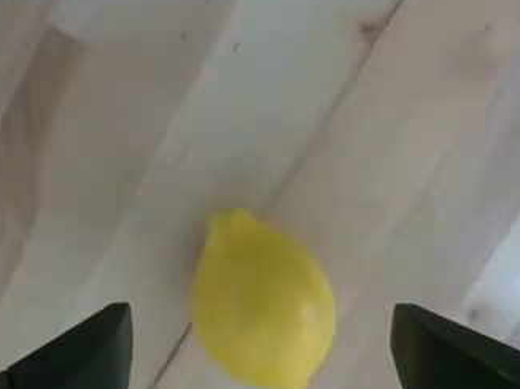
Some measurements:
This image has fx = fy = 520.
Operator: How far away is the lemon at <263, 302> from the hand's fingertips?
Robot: ~1.4 in
